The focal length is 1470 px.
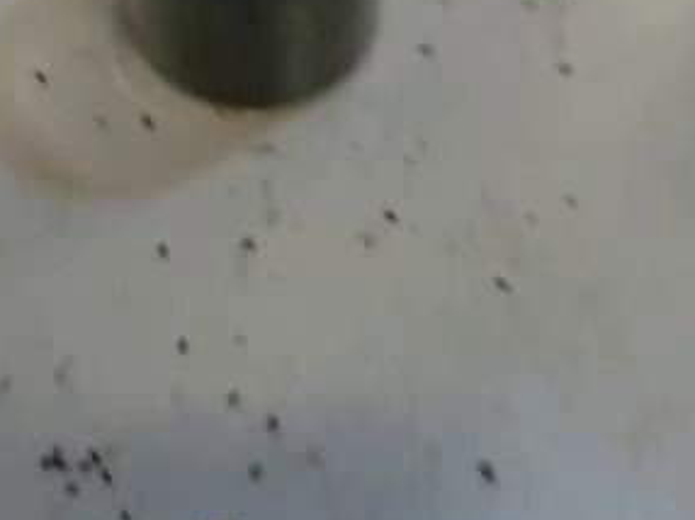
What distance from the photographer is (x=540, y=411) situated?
1.114 feet

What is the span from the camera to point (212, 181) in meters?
0.36

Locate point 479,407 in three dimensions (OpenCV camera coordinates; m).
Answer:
(0.031, 0.034, 0.340)

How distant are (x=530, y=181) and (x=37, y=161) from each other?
12.3 centimetres

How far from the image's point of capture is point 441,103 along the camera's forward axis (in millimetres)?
376

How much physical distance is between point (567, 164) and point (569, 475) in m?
0.08

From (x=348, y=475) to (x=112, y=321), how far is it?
68 mm

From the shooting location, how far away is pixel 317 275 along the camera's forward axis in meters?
0.35

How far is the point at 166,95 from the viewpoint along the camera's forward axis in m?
0.38

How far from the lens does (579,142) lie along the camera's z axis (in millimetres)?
371

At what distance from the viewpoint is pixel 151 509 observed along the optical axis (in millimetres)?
328

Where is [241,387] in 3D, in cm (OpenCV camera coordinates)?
(-2.5, 3.0, 34.1)

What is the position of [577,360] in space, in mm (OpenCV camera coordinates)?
(54, 24, 345)

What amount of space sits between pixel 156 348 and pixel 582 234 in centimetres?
10.6

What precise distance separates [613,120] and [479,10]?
0.151 feet

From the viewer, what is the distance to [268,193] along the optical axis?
36.3cm

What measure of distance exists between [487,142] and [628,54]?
0.147 feet

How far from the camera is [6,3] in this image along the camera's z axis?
386mm
